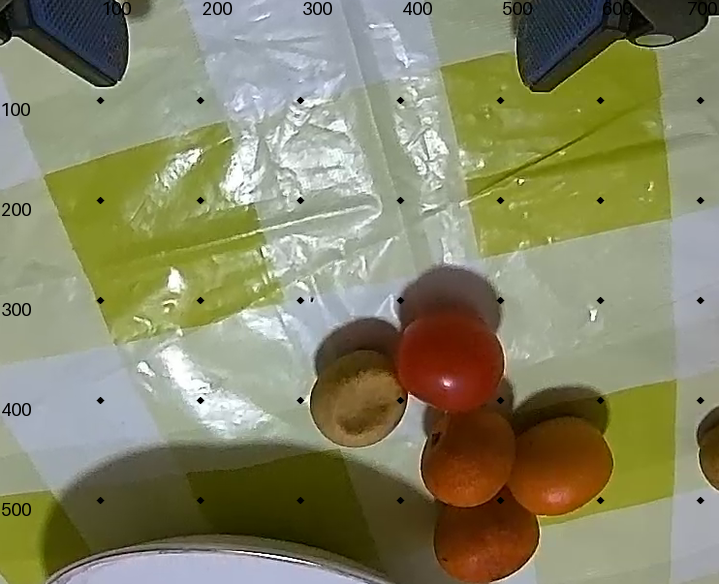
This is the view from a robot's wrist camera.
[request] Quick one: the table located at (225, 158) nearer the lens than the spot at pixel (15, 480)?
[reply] Yep
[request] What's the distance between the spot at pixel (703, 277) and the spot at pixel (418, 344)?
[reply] About 3.4 inches
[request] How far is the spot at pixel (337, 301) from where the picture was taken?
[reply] About 7.9 inches
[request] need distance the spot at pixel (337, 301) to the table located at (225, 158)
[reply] About 2.0 inches
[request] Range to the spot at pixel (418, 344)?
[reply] About 7.4 inches
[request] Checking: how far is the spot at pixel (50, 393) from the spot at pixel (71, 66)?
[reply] About 5.4 inches
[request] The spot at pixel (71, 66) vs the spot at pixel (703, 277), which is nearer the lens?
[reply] The spot at pixel (71, 66)
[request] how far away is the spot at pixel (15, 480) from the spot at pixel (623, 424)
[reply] About 8.5 inches
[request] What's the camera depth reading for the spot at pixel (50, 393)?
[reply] About 8.7 inches
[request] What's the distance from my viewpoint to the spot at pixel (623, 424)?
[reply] About 8.7 inches
